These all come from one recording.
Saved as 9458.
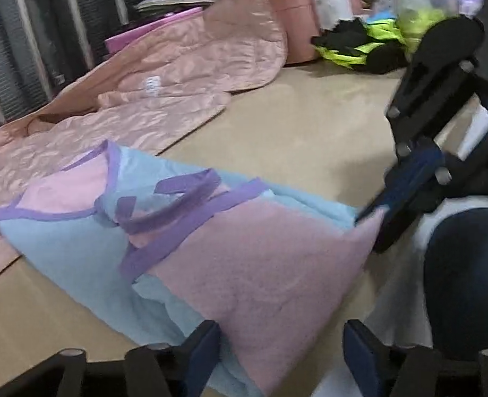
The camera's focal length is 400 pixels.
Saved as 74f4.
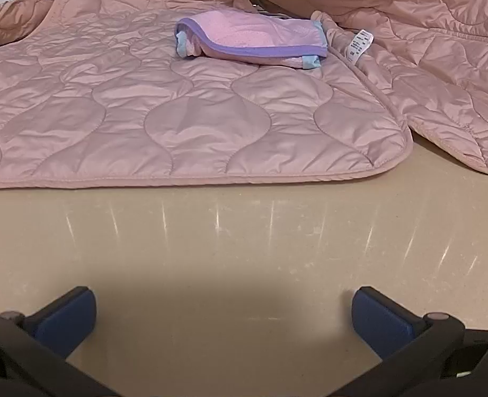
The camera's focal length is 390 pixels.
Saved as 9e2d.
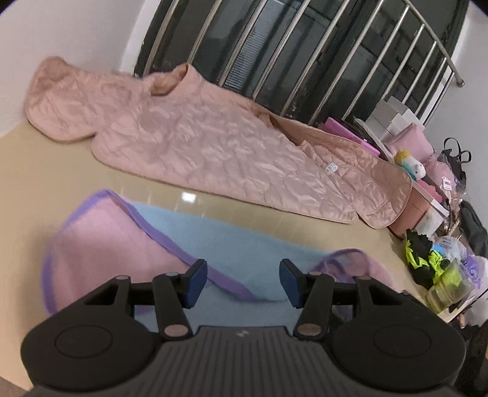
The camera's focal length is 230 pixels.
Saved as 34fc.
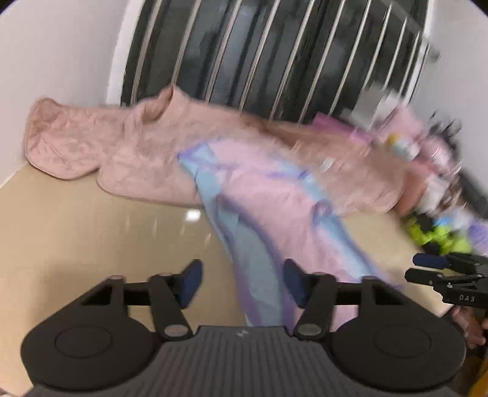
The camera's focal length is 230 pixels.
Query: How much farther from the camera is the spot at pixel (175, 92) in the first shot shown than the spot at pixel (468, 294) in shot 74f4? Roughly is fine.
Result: 0.45 meters
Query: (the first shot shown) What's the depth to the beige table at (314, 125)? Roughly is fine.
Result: About 0.40 meters
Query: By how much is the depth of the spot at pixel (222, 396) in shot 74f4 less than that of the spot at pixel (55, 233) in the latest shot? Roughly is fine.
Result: 0.07 meters
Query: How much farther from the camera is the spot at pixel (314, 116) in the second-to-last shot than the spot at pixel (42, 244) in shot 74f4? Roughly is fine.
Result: 0.68 meters
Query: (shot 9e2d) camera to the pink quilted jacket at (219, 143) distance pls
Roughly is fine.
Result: About 0.44 meters
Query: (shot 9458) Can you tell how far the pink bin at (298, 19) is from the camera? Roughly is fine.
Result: About 0.62 meters
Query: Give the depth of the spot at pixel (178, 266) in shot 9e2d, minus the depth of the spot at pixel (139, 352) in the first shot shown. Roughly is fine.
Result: 0.11 meters
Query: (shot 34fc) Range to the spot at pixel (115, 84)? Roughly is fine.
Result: About 0.69 meters
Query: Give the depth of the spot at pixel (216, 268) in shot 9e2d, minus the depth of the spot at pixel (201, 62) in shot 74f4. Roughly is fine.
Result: -0.16 meters
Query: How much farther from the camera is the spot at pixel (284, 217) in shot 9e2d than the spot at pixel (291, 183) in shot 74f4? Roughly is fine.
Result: 0.11 meters
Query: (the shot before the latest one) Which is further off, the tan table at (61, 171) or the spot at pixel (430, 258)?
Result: The spot at pixel (430, 258)
